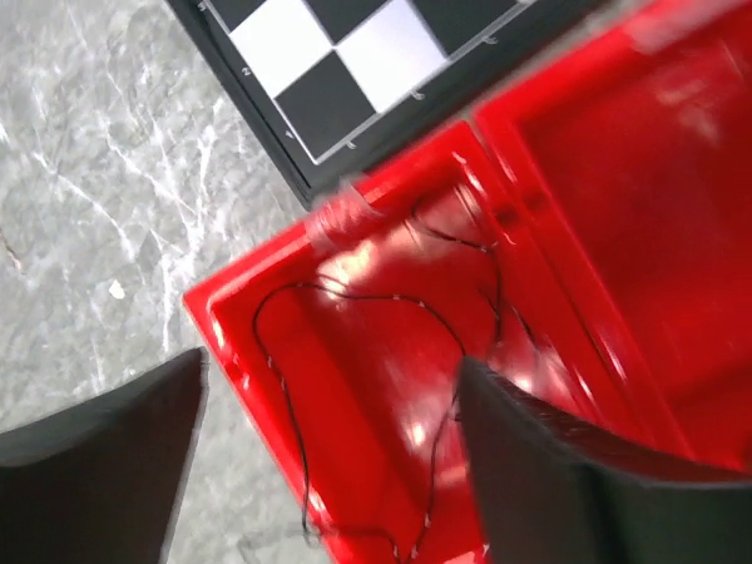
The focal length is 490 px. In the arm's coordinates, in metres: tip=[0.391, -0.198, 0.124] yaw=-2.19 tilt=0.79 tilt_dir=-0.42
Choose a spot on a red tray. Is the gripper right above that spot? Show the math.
Red tray: pixel (611, 357)
Spot straight below the gripper: (378, 317)
Error right in the picture ≈ 0.087 m
Error up in the picture ≈ 0.000 m
Picture right, in the arm's axes = (cos(yaw), sin(yaw)) = (cos(-2.19), sin(-2.19)) = (-0.580, -0.814)
Picture up, in the arm's axes = (-sin(yaw), cos(yaw)) = (0.814, -0.580)
Move = error right * picture right + error up * picture up = 0.087 * (-0.580, -0.814) + 0.000 * (0.814, -0.580) = (-0.050, -0.071) m
Goal = tip + move = (0.391, -0.198) + (-0.050, -0.071) = (0.341, -0.269) m
Distance to move = sqrt((-0.050)^2 + (-0.071)^2) = 0.087 m
Lined up (within 0.02 m)? 0.087 >= 0.02, so no
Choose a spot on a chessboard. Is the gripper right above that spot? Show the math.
Chessboard: pixel (339, 82)
Spot straight below the gripper: (378, 317)
Error right in the picture ≈ -0.015 m
Error up in the picture ≈ 0.107 m
Picture right, in the arm's axes = (cos(yaw), sin(yaw)) = (cos(-2.19), sin(-2.19)) = (-0.580, -0.814)
Picture up, in the arm's axes = (-sin(yaw), cos(yaw)) = (0.814, -0.580)
Move = error right * picture right + error up * picture up = -0.015 * (-0.580, -0.814) + 0.107 * (0.814, -0.580) = (0.096, -0.050) m
Goal = tip + move = (0.391, -0.198) + (0.096, -0.050) = (0.487, -0.248) m
Distance to move = sqrt(0.096^2 + (-0.050)^2) = 0.108 m
Lined up (within 0.02 m)? 0.108 >= 0.02, so no
